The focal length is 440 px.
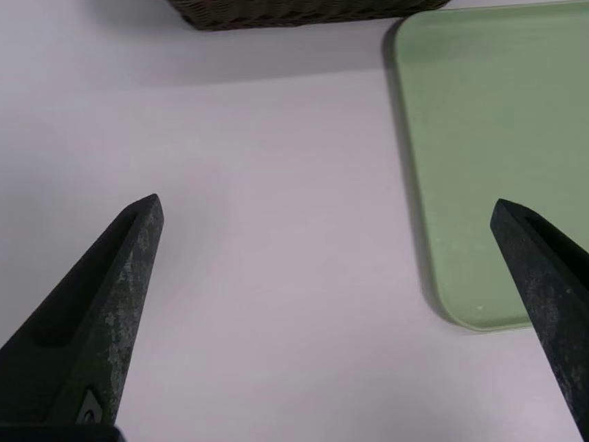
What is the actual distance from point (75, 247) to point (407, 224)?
0.847ft

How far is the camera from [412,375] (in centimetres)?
32.7

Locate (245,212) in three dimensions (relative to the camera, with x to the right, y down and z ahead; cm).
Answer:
(-3.9, -0.7, 34.9)

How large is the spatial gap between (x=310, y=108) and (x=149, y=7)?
168 mm

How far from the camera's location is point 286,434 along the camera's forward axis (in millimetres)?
315

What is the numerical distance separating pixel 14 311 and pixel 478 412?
1.151ft

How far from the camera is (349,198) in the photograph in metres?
0.354

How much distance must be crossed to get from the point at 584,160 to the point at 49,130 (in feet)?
1.444

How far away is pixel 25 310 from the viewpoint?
0.326 m

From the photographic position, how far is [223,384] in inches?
12.64

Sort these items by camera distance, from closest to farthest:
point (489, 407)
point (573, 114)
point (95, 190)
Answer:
point (489, 407) < point (95, 190) < point (573, 114)

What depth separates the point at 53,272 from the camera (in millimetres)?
334

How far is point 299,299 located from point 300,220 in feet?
0.201

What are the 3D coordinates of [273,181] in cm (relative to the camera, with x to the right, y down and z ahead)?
(-1.7, -3.1, 35.5)

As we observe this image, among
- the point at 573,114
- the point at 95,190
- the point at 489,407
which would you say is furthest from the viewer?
the point at 573,114

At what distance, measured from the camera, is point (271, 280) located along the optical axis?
1.110 ft

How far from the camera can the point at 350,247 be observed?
1.134ft

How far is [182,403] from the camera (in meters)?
0.317

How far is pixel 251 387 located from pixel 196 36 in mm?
290

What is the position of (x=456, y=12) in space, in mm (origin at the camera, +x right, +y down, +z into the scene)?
(140, -181, 383)

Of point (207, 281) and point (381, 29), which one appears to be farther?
point (381, 29)

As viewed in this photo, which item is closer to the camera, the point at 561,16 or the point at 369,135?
the point at 369,135
